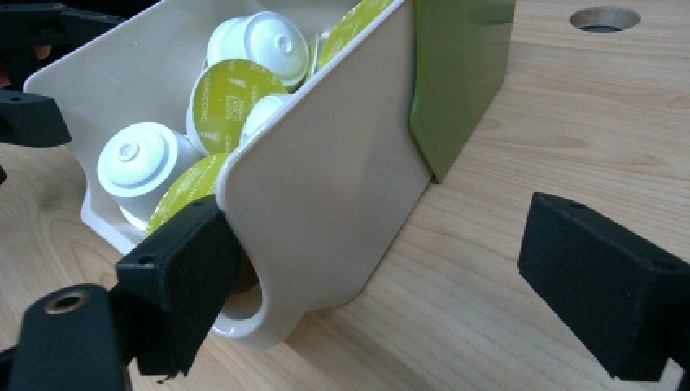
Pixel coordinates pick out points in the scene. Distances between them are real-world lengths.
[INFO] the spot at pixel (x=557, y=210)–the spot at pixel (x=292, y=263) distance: 8 centimetres
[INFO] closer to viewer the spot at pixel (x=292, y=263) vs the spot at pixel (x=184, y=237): the spot at pixel (x=184, y=237)
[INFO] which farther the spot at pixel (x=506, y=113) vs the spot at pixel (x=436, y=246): the spot at pixel (x=506, y=113)
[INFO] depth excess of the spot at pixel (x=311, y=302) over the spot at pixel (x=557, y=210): 6 centimetres
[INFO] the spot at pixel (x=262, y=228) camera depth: 9 centimetres
